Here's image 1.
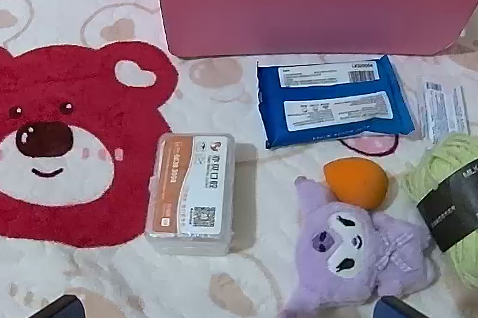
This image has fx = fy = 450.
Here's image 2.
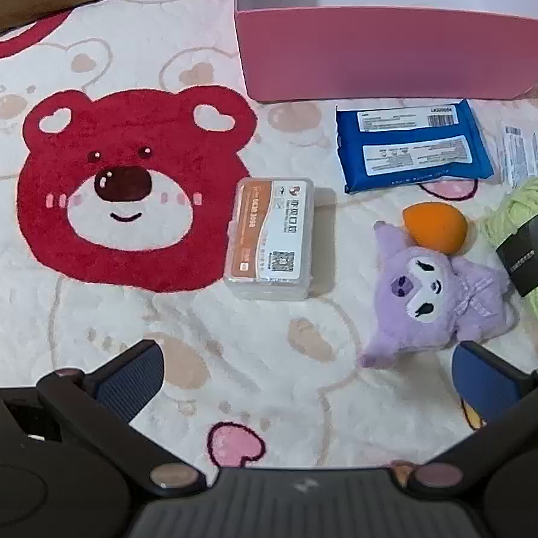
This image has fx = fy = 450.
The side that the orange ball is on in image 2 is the right.
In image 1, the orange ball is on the right.
